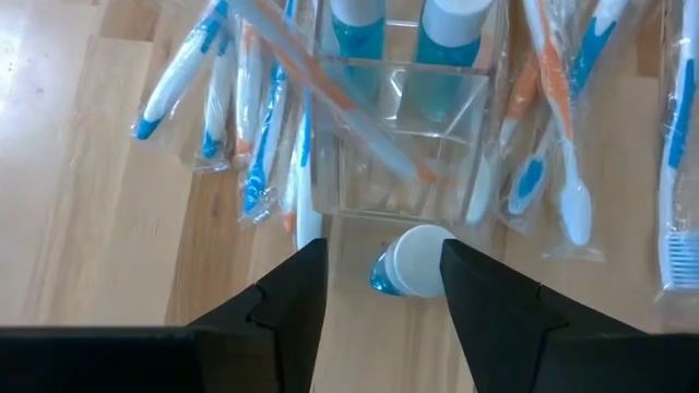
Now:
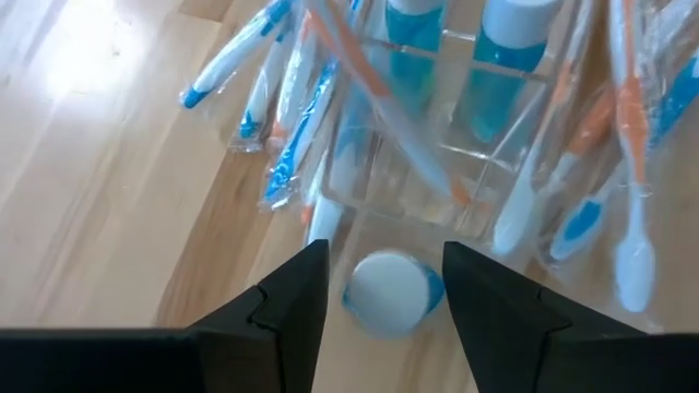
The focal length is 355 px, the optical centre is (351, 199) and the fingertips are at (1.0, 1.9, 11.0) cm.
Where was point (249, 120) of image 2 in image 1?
[210, 140]
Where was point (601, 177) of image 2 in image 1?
[537, 136]
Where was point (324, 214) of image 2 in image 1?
[307, 217]
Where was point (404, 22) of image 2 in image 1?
[352, 35]
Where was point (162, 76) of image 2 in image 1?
[100, 109]
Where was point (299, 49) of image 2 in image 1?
[245, 61]
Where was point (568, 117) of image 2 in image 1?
[504, 89]
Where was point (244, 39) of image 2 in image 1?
[185, 59]
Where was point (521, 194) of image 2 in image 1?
[480, 168]
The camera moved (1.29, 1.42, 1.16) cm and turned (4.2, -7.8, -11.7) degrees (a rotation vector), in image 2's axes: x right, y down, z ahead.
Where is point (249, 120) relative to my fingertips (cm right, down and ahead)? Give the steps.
Match in image 1: (210, 140)
Lens distortion: small
Without the rotation = (210, 140) rotated by (-4.2, 7.8, 11.7) degrees = (276, 147)
Shift in x = 276 − 249 = 27 px
Pixels from centre = 276 − 351 = -75 px
Depth = (focal length × move right − pixels from centre × move ahead) ÷ shift = (355 × 1.29 − (-75) × 1.16) ÷ 27 = (457.95 − (-87)) ÷ 27 = 544.95 ÷ 27 = 20.2 cm
Right of the camera = (x − centre x) × depth ÷ focal length = (249 − 351) × 20.2 ÷ 355 = -5.8 cm
Down from the camera = (y − centre y) × depth ÷ focal length = (120 − 199) × 20.2 ÷ 355 = -4.5 cm
From the fingertips = (right, down, depth) − fingertips = (-5.8, -4.5, 20.2) − (1.0, 1.9, 11.0) = (-6.8, -6.4, 9.2) cm
Is that point where the fingertips would close? no
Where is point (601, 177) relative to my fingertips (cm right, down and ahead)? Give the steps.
Match in image 1: (537, 136)
Lens distortion: small
Without the rotation = (537, 136) rotated by (-4.2, 7.8, 11.7) degrees = (609, 205)
Shift in y = 205 − 177 = 28 px
Pixels from centre = 205 − 199 = 6 px
Depth = (focal length × move down − pixels from centre × move ahead) ÷ shift = (355 × 1.42 − 6 × 1.16) ÷ 28 = (504.1 − 6.96) ÷ 28 = 497.14 ÷ 28 = 17.8 cm
Right of the camera ≈ 12.7 cm
Down from the camera ≈ -1.1 cm
From the fingertips = (right, down, depth) − fingertips = (12.7, -1.1, 17.8) − (1.0, 1.9, 11.0) = (11.7, -3.0, 6.8) cm
Is that point where the fingertips would close? no
